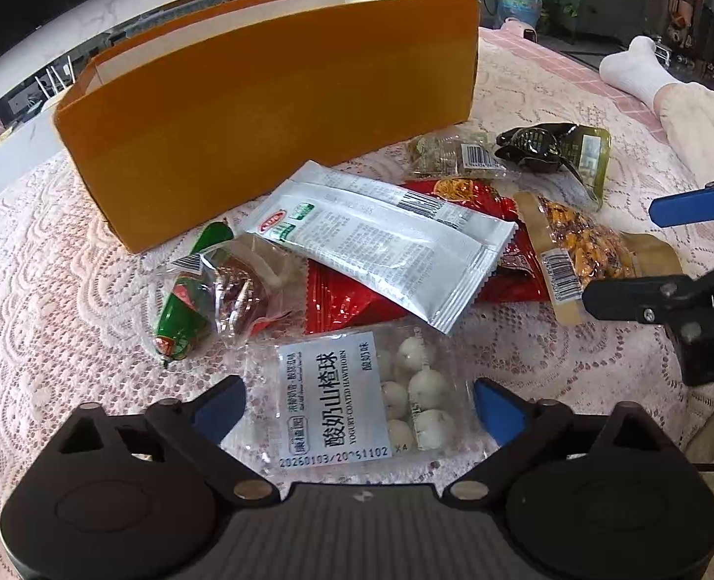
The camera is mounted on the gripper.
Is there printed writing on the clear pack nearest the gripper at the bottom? Yes, there is.
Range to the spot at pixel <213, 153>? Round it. approximately 8 inches
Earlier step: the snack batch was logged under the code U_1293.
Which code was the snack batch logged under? U_1293
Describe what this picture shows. A gripper reaches toward an assortment of packaged snacks lying on a pale patterned cloth, with an orange-brown box behind them and a second gripper arm at the right.
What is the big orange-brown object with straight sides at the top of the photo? A cardboard box
